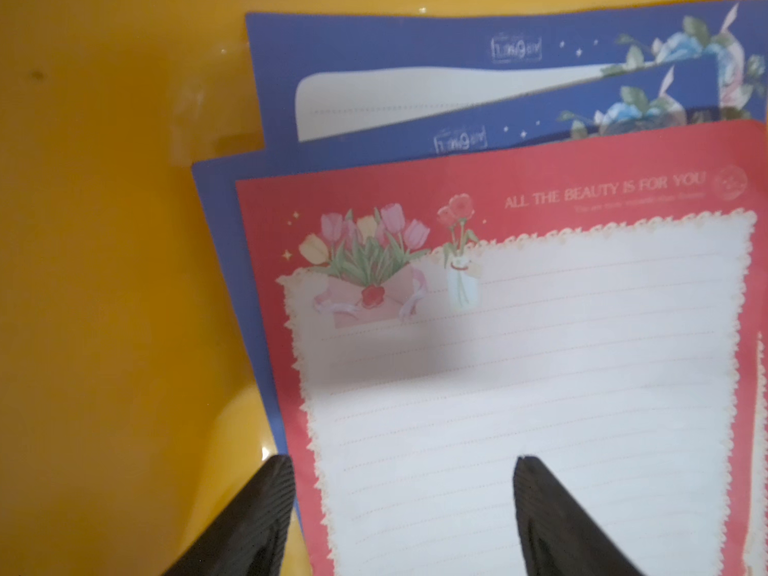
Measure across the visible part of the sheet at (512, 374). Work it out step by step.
Actual span ≈ 17.7 cm
Endpoints: (281, 403), (759, 344)
Span in pixels = √((759 − 281)² + (403 − 344)²) = 482 px
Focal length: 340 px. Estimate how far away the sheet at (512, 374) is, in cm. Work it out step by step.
Depth = focal length × actual span / span in pixels = 340 × 17.7 / 482 = 12.5 cm
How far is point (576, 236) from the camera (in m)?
0.12
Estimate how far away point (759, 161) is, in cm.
11.7
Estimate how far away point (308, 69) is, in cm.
9.9
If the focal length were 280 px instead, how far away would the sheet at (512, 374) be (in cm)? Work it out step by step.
Depth = focal length × actual span / span in pixels = 280 × 17.7 / 482 = 10.3 cm
